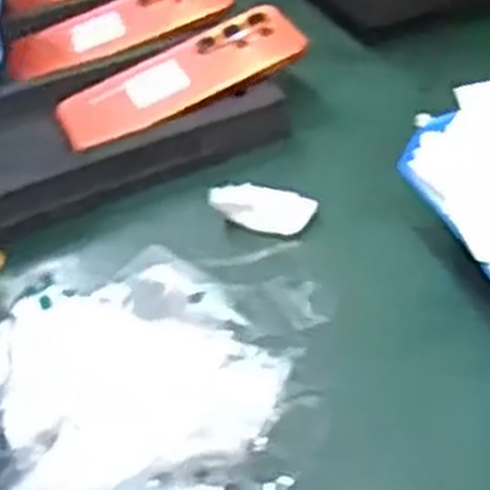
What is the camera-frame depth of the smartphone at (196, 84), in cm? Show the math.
Edge pixels: (65, 135), (296, 25)
Real size across the view: about 18.0 cm
Size in pixels = sqrt((296 - 65)^2 + (135 - 25)^2) = 256 px
Focal length: about 1050 px
Distance = focal length * real size / size in pixels = 1050 * 18.0 / 256 = 73.8 cm
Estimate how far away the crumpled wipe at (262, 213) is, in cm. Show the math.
Edge pixels: (208, 199), (313, 219)
Real size across the view: about 6.5 cm
Size in pixels = sqrt((313 - 208)^2 + (219 - 199)^2) = 107 px
Distance = focal length * real size / size in pixels = 1050 * 6.5 / 107 = 63.8 cm
